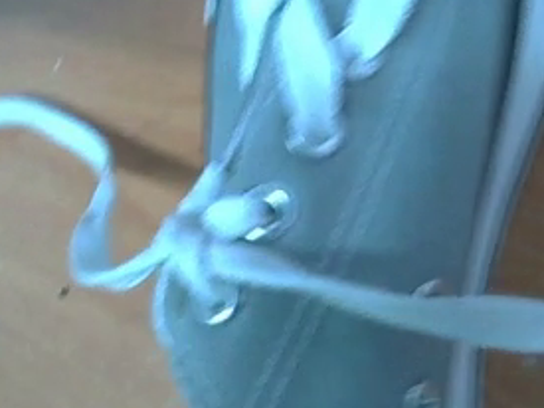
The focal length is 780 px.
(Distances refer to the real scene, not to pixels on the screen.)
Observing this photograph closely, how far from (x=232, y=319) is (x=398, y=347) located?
30 mm

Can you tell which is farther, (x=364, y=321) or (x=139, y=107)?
(x=139, y=107)

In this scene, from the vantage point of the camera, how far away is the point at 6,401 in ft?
0.810

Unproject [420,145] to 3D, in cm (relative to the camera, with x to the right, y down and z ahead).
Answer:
(2.7, -1.0, 13.9)

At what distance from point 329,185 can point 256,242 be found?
0.016 meters

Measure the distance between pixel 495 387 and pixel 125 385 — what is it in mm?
107

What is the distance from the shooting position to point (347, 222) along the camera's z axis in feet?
0.448

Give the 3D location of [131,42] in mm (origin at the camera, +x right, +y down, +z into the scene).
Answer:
(-44, -50, 248)

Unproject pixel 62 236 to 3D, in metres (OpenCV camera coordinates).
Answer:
(-0.066, 0.011, 0.247)

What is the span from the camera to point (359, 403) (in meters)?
0.135

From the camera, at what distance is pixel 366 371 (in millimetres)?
135

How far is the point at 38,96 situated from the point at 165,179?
0.069 m

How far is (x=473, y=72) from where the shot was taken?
0.143 metres

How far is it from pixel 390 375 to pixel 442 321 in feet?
0.047

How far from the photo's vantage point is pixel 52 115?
0.260 m

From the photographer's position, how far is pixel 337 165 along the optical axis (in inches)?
5.41

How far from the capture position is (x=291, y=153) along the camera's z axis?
13.8 cm

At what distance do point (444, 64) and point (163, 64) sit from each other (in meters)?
0.118

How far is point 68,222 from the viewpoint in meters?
0.248
